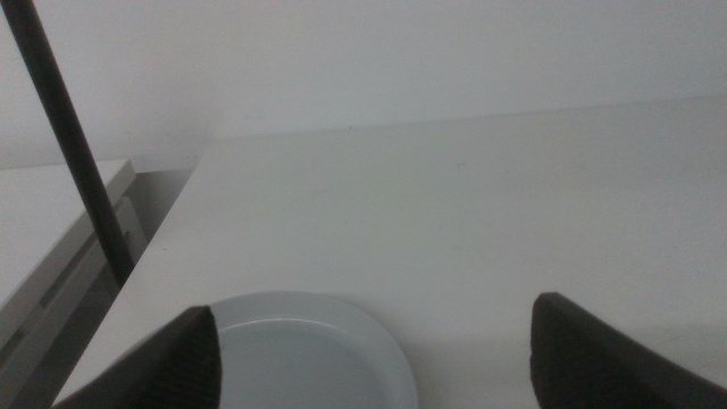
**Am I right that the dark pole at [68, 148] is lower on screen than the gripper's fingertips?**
no

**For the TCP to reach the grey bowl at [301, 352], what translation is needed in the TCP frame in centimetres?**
4.3 centimeters left, 13.3 centimeters down, 16.5 centimeters forward

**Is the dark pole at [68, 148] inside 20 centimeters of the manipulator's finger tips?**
no

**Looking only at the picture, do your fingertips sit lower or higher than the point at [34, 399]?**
higher

